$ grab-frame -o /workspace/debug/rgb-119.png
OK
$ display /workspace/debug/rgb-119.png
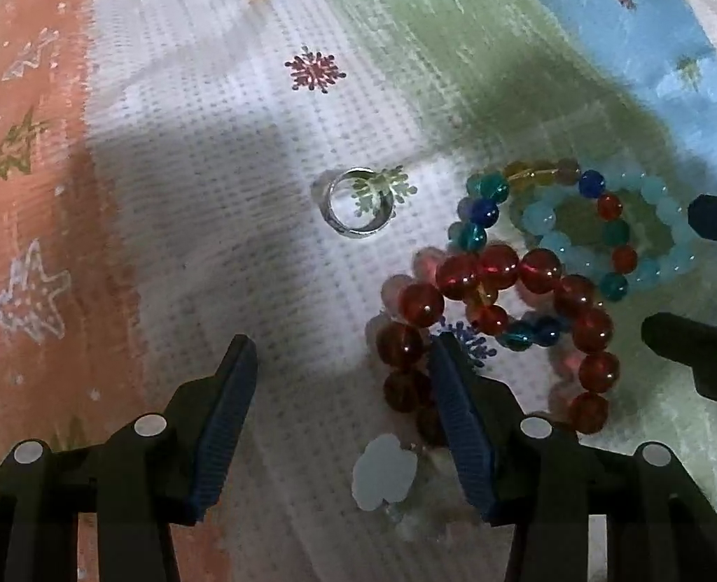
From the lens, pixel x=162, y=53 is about 15.0 cm away.
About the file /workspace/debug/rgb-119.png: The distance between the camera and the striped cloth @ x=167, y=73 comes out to 14.7 cm.
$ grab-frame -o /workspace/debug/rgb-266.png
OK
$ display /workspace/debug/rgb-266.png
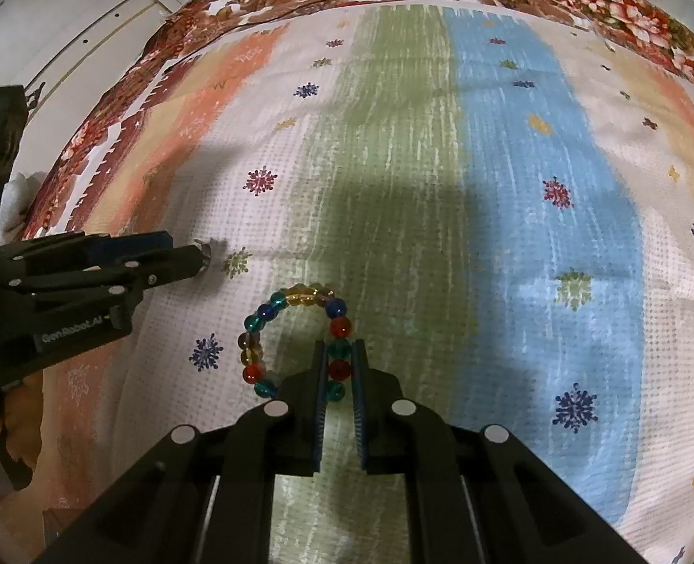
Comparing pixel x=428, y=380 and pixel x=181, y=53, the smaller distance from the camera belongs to pixel x=428, y=380.
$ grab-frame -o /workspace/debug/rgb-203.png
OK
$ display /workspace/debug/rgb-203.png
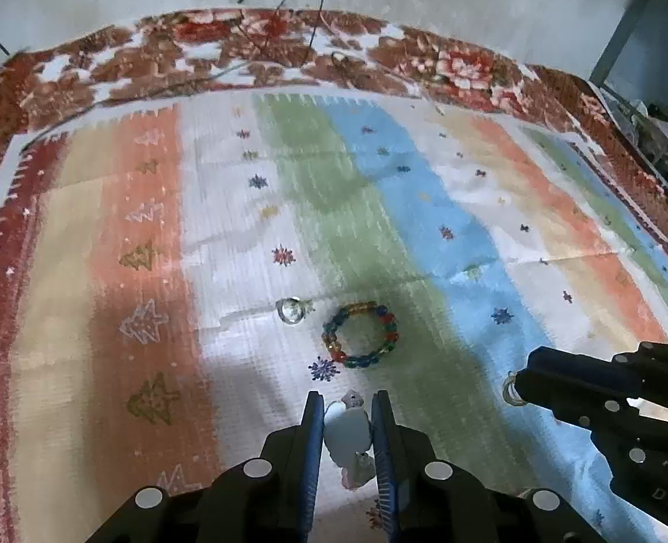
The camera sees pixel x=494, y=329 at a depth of 32.1 cm.
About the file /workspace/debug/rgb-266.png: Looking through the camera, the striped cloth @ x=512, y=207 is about 14.3 cm away.
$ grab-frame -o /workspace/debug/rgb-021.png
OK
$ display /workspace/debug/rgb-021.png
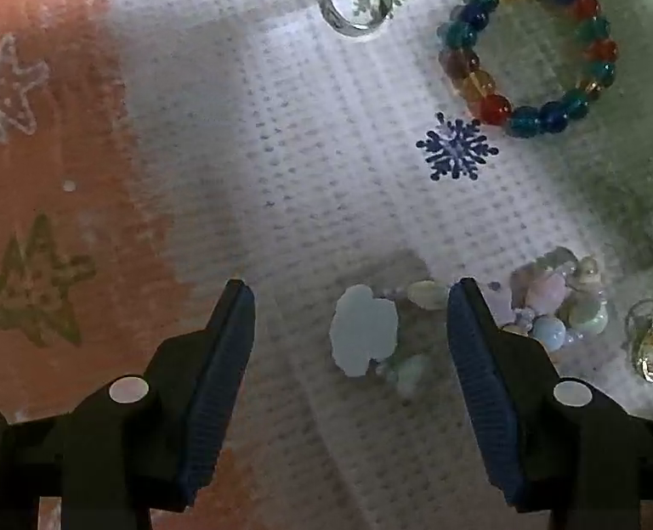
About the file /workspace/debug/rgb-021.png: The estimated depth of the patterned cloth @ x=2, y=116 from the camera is 14.4 cm.
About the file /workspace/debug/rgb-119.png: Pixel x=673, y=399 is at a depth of 12.6 cm.
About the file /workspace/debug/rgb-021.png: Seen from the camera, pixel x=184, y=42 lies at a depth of 14.8 cm.
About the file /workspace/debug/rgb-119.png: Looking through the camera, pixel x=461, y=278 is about 12.4 cm away.
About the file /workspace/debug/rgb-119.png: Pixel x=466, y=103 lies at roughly 15.1 cm from the camera.
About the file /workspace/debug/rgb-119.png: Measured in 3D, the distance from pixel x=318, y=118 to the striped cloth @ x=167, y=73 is 6.9 cm.
